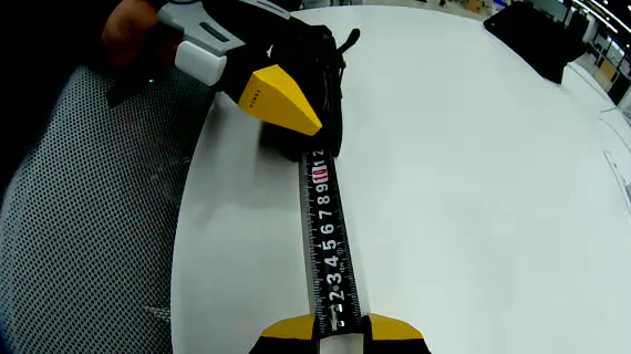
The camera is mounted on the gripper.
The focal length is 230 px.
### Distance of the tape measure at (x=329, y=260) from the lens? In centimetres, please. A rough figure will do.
12

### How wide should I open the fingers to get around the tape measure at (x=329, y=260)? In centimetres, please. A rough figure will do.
2

